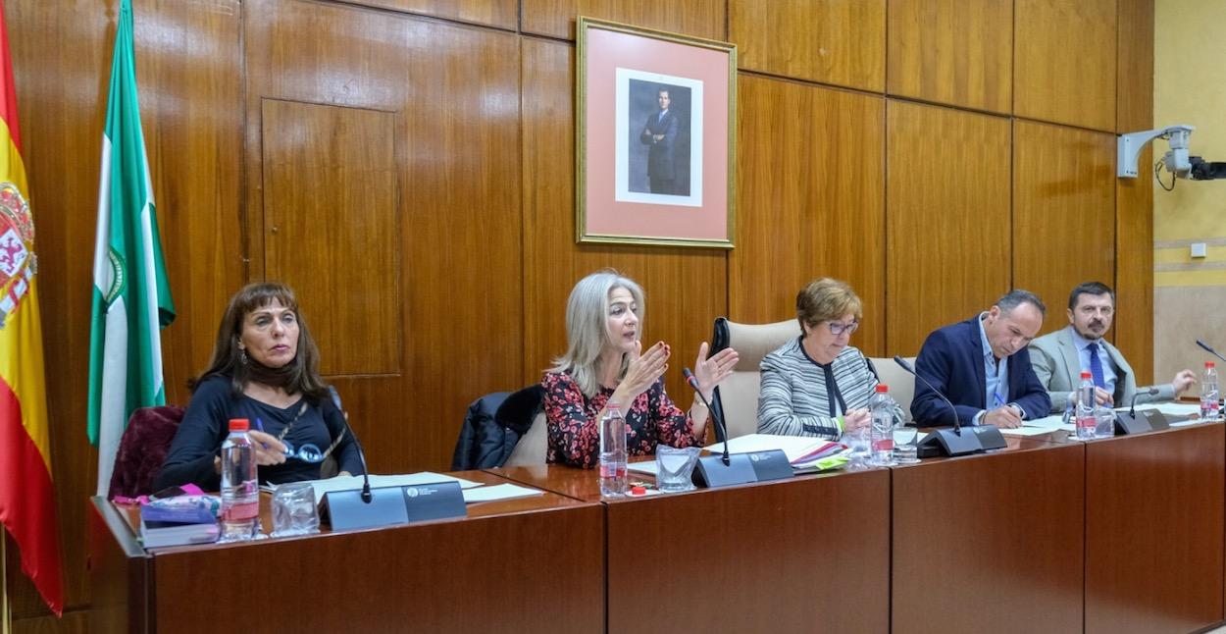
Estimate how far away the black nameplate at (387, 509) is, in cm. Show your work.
Edge pixels: (325, 512), (464, 500)
True size across the line of sight ≈ 22.4 cm
Size in the image = √((464 − 325)² + (512 − 500)²) = 140 px
Focal length ≈ 930 px
Distance = focal length × true size ÷ size in the image = 930 × 22.4 ÷ 140 = 148.8 cm
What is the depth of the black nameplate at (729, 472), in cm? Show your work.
Edge pixels: (691, 476), (754, 468)
True size across the line of sight ≈ 12.4 cm
Size in the image = √((754 − 691)² + (476 − 468)²) = 64 px
Distance = focal length × true size ÷ size in the image = 930 × 12.4 ÷ 64 = 180.2 cm
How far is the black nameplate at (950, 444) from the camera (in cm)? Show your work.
Edge pixels: (916, 446), (980, 442)
True size across the line of sight ≈ 15.4 cm
Size in the image = √((980 − 916)² + (446 − 442)²) = 64 px
Distance = focal length × true size ÷ size in the image = 930 × 15.4 ÷ 64 = 223.8 cm
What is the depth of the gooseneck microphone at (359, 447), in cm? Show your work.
Edge pixels: (332, 386), (371, 501)
True size across the line of sight ≈ 19.4 cm
Size in the image = √((371 − 332)² + (501 − 386)²) = 121 px
Distance = focal length × true size ÷ size in the image = 930 × 19.4 ÷ 121 = 149.1 cm
